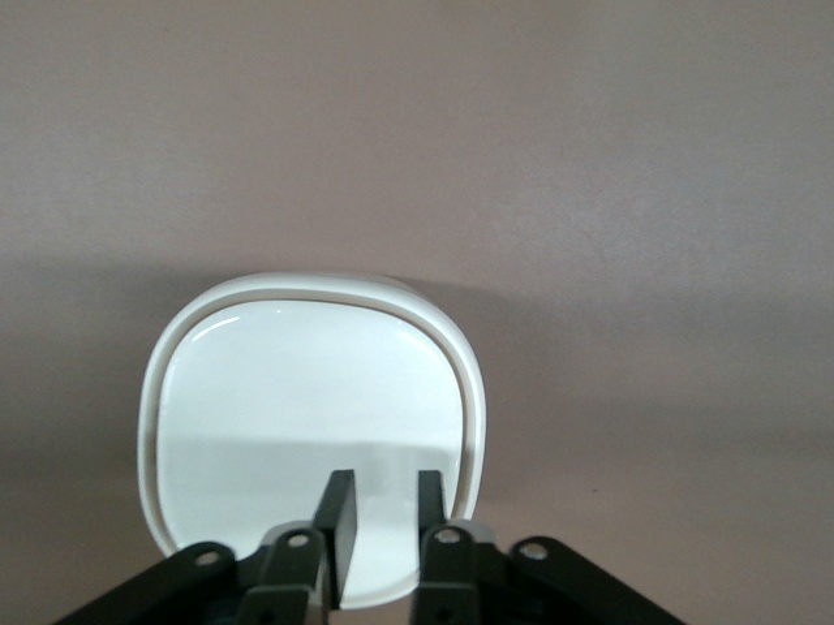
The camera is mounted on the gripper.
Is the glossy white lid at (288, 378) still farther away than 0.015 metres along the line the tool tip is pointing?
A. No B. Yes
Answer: B
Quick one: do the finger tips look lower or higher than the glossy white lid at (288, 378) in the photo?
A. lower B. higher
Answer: A
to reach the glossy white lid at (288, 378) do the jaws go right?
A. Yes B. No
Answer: B
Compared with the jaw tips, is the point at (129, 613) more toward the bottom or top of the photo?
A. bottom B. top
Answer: A
